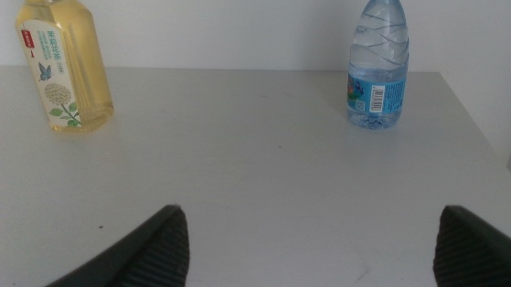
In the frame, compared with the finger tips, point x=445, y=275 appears lower.
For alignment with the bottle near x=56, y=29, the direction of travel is left.
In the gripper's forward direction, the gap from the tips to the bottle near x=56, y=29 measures 32 cm.
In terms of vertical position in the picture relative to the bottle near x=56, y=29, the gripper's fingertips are further down.
